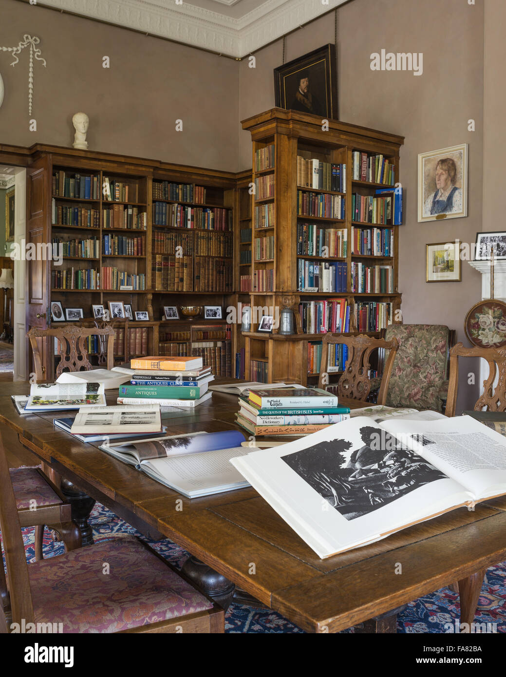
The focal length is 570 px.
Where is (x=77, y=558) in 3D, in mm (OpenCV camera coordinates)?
(-429, 536, 1388)

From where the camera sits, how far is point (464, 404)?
15.6 ft

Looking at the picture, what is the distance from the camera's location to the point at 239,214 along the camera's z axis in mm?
6898

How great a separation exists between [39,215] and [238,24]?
11.7ft

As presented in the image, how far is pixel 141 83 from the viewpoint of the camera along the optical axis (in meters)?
6.37

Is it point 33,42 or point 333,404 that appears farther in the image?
point 33,42

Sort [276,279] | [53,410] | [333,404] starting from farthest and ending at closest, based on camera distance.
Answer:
[276,279] > [53,410] > [333,404]

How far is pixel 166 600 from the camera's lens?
117 cm

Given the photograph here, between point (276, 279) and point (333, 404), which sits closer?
point (333, 404)

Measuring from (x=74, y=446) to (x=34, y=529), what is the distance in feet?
4.55

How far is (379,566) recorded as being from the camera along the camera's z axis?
782 millimetres

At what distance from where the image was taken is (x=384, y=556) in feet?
2.68

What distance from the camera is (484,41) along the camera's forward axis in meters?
4.31

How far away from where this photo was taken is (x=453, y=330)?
4.61 meters

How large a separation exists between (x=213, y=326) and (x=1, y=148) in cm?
285

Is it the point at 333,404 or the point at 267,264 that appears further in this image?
the point at 267,264

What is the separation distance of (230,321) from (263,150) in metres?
2.43

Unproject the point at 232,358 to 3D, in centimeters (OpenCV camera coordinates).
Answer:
(-25, 24, 682)

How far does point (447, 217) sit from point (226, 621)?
394cm

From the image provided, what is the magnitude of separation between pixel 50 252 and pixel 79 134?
1271mm

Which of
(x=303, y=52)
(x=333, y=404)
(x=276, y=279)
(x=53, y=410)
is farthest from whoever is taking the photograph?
(x=303, y=52)

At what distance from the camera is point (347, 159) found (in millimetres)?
5125

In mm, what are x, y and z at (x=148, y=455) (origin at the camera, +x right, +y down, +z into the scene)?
(-224, 251, 1223)
